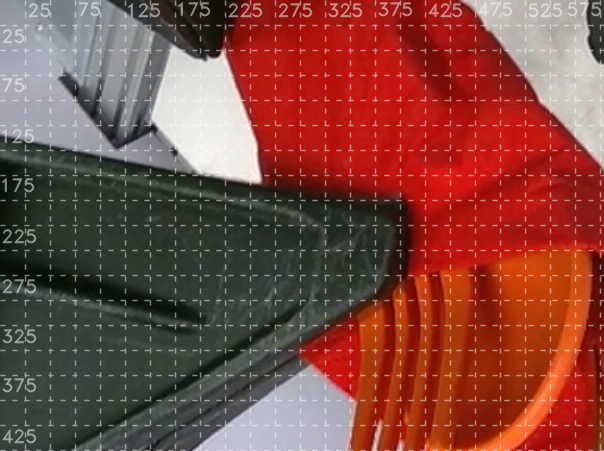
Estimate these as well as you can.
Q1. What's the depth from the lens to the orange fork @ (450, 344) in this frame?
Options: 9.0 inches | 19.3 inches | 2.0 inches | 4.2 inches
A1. 4.2 inches

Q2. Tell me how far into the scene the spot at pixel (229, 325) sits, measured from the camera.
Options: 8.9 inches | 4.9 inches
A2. 4.9 inches

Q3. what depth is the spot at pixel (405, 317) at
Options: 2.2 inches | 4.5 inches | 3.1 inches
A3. 4.5 inches

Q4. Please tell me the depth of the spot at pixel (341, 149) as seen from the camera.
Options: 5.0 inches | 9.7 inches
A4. 5.0 inches

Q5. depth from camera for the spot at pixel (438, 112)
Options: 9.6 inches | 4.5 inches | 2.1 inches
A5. 4.5 inches

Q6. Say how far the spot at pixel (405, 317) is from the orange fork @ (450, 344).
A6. 0.4 inches

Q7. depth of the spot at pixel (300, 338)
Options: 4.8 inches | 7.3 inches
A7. 4.8 inches

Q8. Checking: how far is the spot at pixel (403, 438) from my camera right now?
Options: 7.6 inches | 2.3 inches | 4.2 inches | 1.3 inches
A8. 4.2 inches

